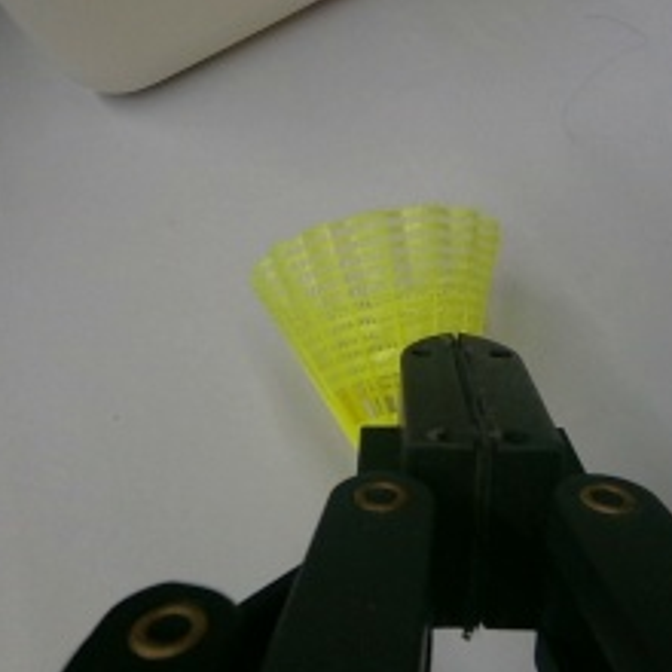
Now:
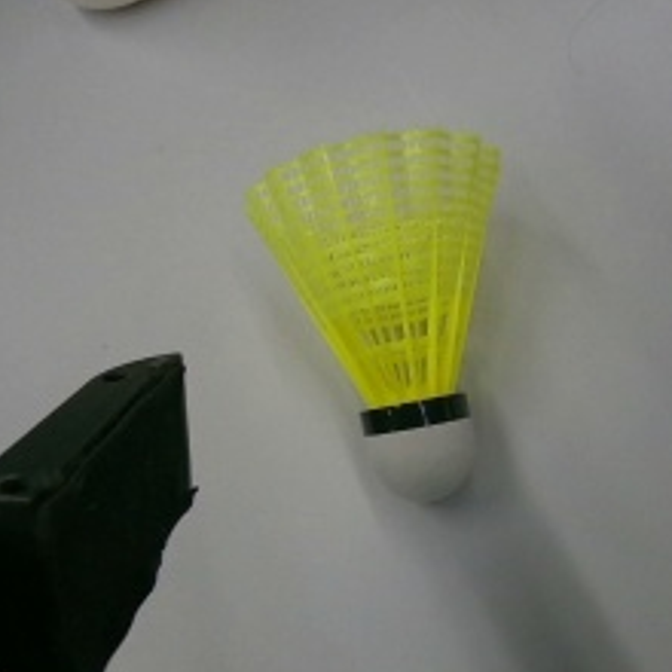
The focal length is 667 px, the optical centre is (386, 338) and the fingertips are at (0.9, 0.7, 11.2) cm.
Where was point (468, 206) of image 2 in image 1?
[468, 277]
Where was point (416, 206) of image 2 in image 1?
[416, 279]
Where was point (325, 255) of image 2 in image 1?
[328, 327]
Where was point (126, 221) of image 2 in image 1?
[139, 296]
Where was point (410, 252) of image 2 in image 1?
[411, 322]
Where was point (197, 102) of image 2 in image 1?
[208, 179]
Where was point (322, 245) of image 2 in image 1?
[325, 318]
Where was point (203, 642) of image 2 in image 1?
out of view
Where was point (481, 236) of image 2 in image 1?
[481, 305]
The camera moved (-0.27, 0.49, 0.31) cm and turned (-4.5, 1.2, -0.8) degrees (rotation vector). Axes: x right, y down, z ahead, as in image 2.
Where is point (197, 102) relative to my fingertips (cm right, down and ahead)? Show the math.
Match in image 1: (208, 179)
Lens distortion: small
Corrected for the turn = (208, 179) rotated by (4.5, -1.2, 0.8) degrees = (191, 119)
Disparity in y = 119 - 102 = 17 px
Pixels from centre = 119 - 338 = -219 px
Depth = (focal length * move down - pixels from centre * move ahead) / disparity = (667 * 0.49 - (-219) * 0.31) / 17 = (326.83 - (-67.89)) / 17 = 394.72 / 17 = 23.2 cm
Right of the camera = (x - centre x) * depth / focal length = (197 - 386) * 23.2 / 667 = -6.6 cm
Down from the camera = (y - centre y) * depth / focal length = (102 - 338) * 23.2 / 667 = -8.2 cm
Offset = (right, down, depth) - fingertips = (-6.6, -8.2, 23.2) - (0.9, 0.7, 11.2) = (-7.5, -8.9, 12.0) cm
Between the fingers? no
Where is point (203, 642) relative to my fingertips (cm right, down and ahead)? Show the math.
Match in image 1: out of view, so can't triangulate
Depth by eye ~ 16.6 cm
Right of the camera = (x - centre x) * depth / focal length = (203 - 386) * 16.6 / 667 = -4.6 cm
Down from the camera = (y - centre y) * depth / focal length = (642 - 338) * 16.6 / 667 = 7.6 cm
Offset = (right, down, depth) - fingertips = (-4.6, 7.6, 16.6) - (0.9, 0.7, 11.2) = (-5.5, 6.9, 5.4) cm
Between the fingers? no
